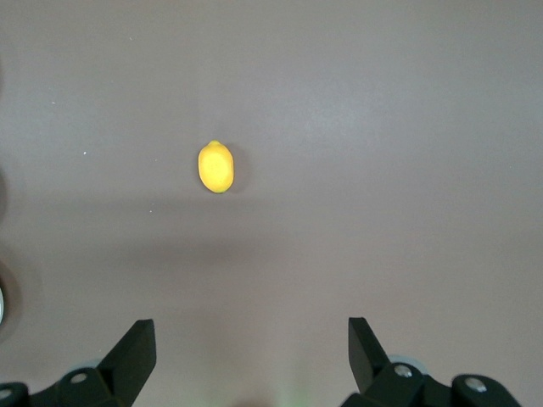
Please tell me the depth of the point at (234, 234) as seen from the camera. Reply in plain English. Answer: The depth is 63.0 cm.
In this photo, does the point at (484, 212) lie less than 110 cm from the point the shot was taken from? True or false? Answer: True
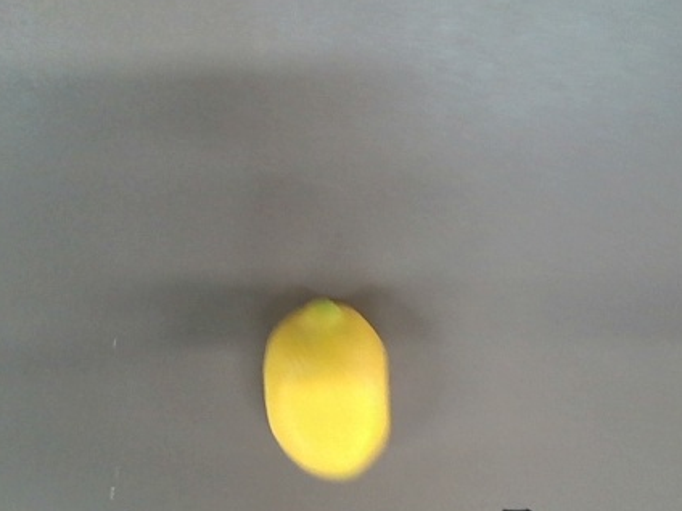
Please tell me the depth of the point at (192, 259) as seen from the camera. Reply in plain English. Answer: The depth is 31.5 cm.
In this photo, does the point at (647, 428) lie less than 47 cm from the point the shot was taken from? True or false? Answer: True
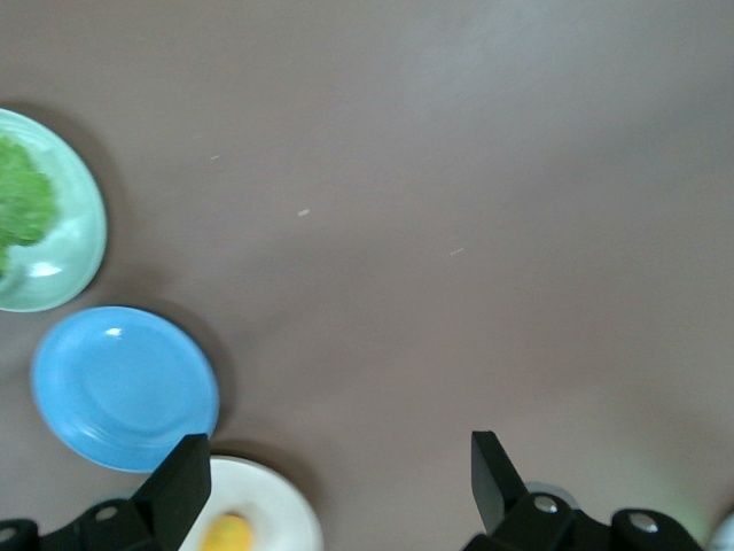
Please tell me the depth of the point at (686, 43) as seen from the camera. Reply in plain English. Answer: The depth is 39.5 cm.
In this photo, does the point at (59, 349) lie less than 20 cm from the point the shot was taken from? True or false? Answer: False
